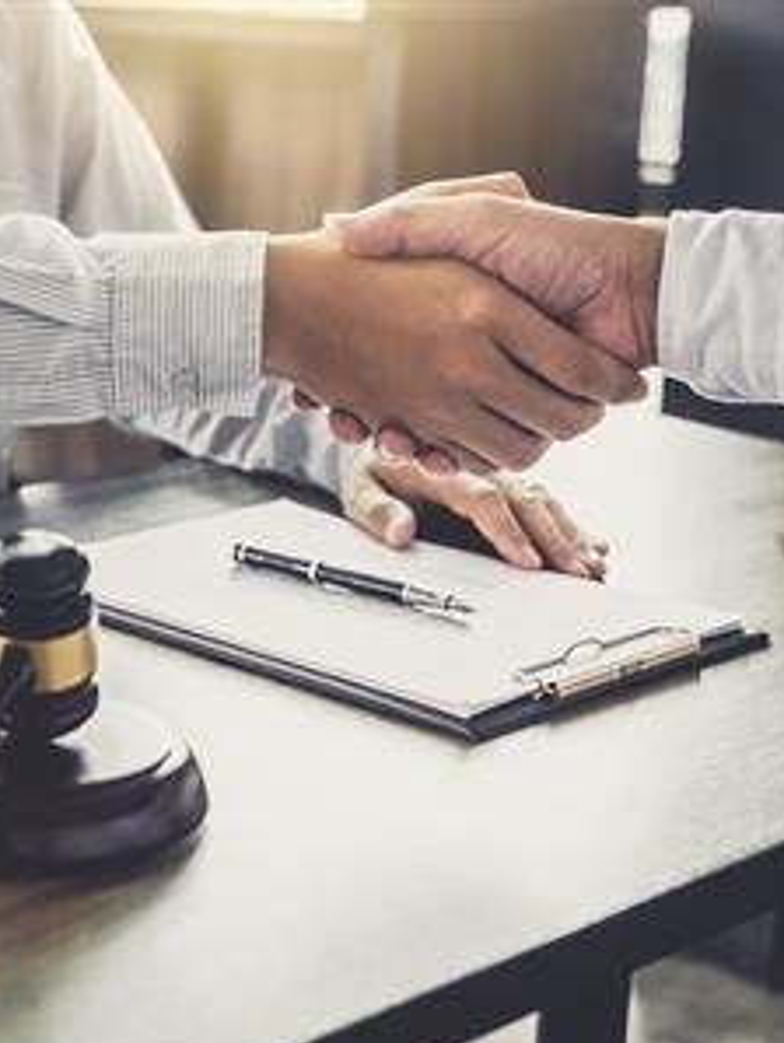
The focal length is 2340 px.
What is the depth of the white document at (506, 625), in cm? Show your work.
Opposite edges: (88, 551), (762, 642)
Physical span ≈ 32.7 cm
Span in the image = sqrt((762 - 88)^2 + (642 - 551)^2) = 680 px
Distance = focal length * physical span / span in the image = 2340 * 32.7 / 680 = 112.5 cm
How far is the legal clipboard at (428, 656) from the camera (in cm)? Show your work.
Opposite edges: (89, 548), (766, 643)
Physical span ≈ 32.9 cm
Span in the image = sqrt((766 - 89)^2 + (643 - 548)^2) = 684 px
Distance = focal length * physical span / span in the image = 2340 * 32.9 / 684 = 112.6 cm
